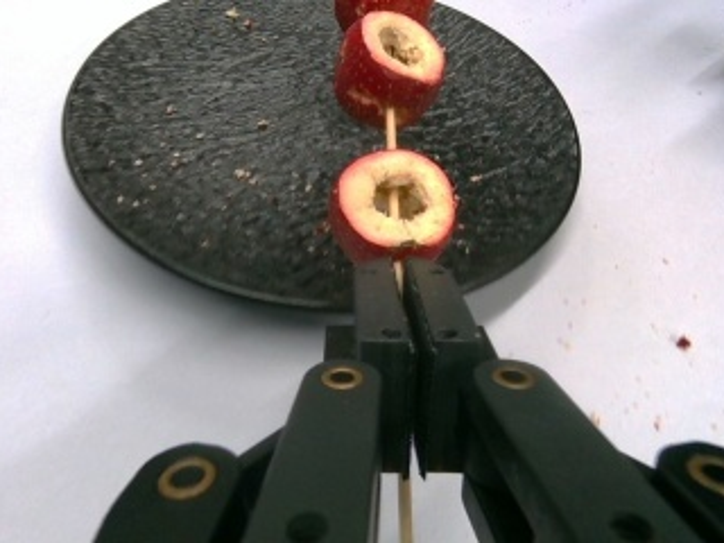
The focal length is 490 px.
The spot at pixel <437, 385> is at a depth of 3 in.
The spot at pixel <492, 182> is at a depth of 8 in.
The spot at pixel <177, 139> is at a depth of 8 in.
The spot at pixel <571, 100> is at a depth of 10 in.
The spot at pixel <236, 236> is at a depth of 7 in.
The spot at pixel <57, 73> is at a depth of 9 in.
